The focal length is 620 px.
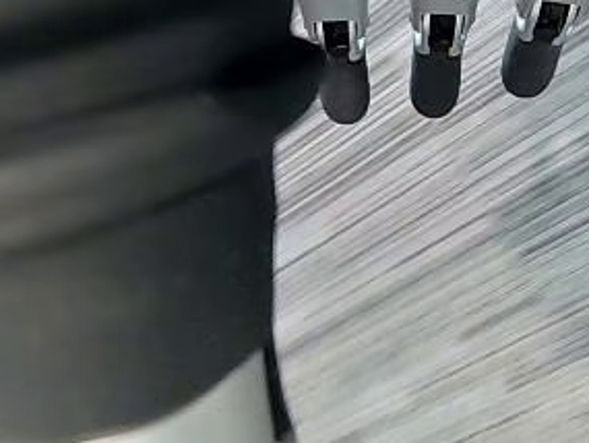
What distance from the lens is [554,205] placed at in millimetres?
558

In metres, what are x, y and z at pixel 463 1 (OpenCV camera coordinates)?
(0.039, -0.051, 0.136)

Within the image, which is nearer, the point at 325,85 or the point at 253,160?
the point at 253,160

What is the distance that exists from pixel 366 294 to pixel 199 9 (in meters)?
0.646

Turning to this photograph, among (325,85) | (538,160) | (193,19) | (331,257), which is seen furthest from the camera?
(331,257)

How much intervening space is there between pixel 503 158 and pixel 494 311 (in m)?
0.151

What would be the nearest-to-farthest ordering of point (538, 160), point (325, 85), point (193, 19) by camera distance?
point (193, 19)
point (325, 85)
point (538, 160)

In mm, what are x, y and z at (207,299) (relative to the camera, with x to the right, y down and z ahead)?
(-8, 8, 67)

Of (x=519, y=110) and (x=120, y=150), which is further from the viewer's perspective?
(x=519, y=110)

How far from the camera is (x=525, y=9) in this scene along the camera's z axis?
14.0 centimetres

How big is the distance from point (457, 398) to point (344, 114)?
54.7 cm

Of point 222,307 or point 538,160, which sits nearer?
point 222,307

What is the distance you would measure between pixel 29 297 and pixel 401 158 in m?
0.593

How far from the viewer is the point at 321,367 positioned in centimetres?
73.3

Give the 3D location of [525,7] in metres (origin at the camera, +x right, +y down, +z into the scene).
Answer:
(0.055, -0.051, 0.139)

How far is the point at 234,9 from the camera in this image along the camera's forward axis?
0.176ft

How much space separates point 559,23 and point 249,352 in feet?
0.366

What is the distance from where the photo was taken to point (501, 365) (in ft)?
2.018

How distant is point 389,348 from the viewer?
0.681 metres

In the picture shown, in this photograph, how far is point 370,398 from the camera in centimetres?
70.4

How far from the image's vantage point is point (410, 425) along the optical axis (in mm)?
683

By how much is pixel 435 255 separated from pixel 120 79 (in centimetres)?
60.3

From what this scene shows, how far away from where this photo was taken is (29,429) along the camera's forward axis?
6.9 cm
